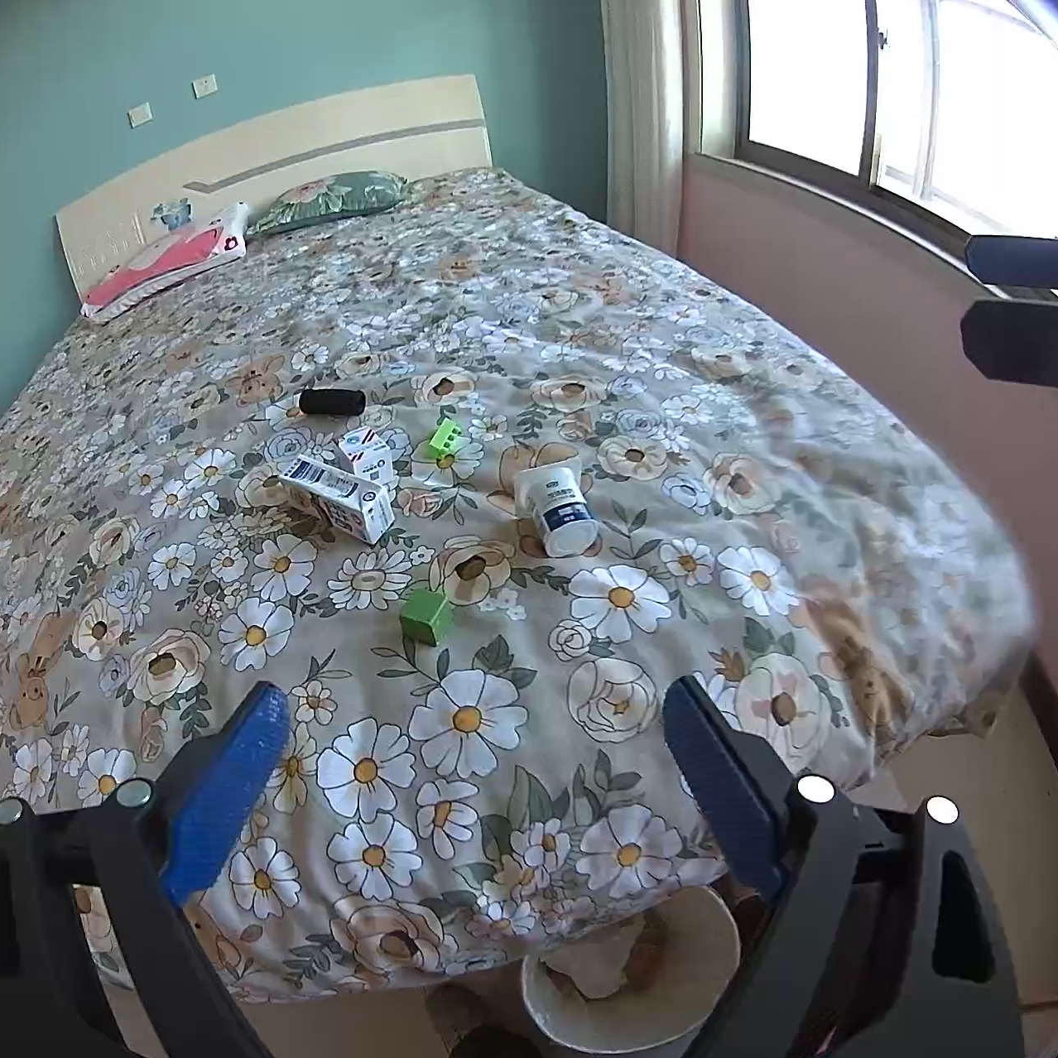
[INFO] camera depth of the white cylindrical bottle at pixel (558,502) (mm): 413
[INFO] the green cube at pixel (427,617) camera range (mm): 382
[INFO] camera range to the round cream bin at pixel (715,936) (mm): 431
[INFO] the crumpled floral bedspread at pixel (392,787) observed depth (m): 0.322
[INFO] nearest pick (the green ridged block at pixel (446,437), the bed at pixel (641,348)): green ridged block
